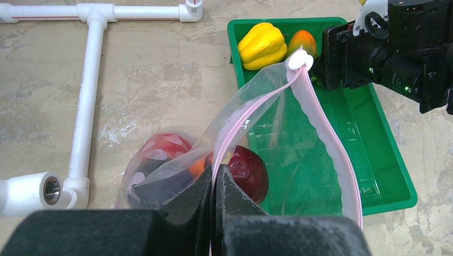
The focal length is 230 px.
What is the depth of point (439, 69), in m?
0.235
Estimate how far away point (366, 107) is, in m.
0.419
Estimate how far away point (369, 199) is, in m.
0.397
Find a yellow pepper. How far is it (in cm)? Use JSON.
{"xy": [262, 46], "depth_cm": 40.8}
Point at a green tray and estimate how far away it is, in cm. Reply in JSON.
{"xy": [304, 194], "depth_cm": 38.8}
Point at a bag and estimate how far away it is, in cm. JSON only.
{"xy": [161, 157], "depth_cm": 27.8}
